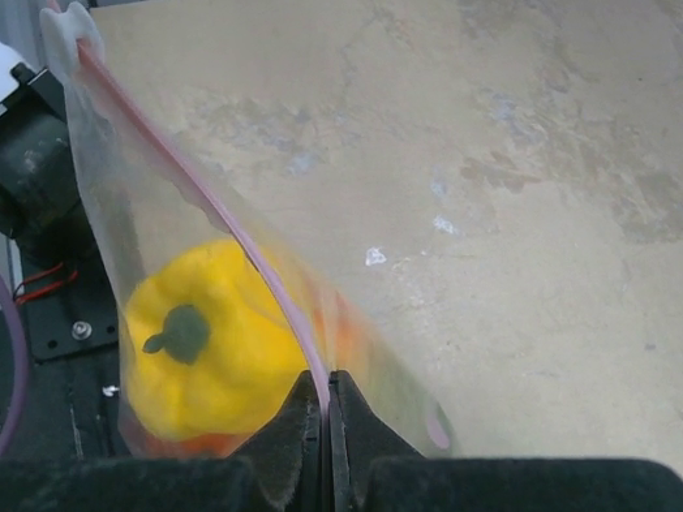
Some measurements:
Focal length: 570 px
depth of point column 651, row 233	51 centimetres
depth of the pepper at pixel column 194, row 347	19 centimetres
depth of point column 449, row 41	59 centimetres
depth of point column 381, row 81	55 centimetres
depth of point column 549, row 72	59 centimetres
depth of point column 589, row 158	54 centimetres
